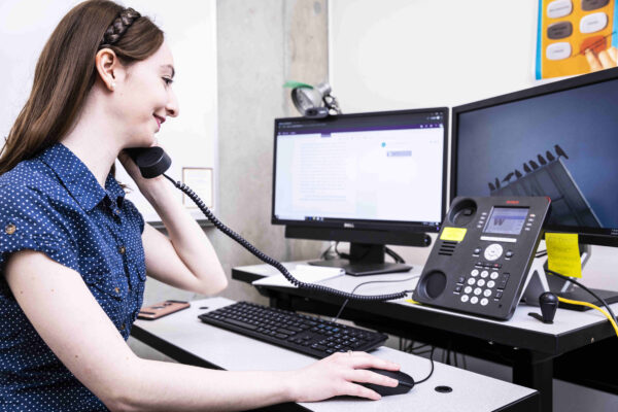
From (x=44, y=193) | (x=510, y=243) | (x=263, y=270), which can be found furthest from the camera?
(x=263, y=270)

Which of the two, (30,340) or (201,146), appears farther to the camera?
(201,146)

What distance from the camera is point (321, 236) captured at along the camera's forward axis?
5.27ft

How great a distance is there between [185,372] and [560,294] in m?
0.84

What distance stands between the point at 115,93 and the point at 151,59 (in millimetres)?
105

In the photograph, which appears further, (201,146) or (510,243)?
(201,146)

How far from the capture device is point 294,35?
6.59 ft

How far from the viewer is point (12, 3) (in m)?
1.31

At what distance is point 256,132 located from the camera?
1.89 meters

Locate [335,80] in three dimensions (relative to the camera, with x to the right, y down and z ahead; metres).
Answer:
(0.12, -0.58, 2.16)

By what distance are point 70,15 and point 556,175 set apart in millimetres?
1057

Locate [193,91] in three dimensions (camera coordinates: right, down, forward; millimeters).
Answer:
(-415, -412, 1670)

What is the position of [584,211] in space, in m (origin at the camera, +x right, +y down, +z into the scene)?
(0.59, 0.01, 1.00)

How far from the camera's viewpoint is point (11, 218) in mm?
662

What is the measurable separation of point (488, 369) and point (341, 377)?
1135 mm

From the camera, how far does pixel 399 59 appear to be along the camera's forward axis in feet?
6.18

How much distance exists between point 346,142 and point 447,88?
1.57ft

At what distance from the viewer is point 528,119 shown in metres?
1.12

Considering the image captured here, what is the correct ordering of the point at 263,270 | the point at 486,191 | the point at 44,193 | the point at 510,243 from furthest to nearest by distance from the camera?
the point at 263,270, the point at 486,191, the point at 510,243, the point at 44,193

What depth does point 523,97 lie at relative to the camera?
113cm

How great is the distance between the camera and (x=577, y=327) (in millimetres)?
844

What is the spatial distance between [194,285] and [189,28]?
950mm

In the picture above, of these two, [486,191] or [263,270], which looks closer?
[486,191]
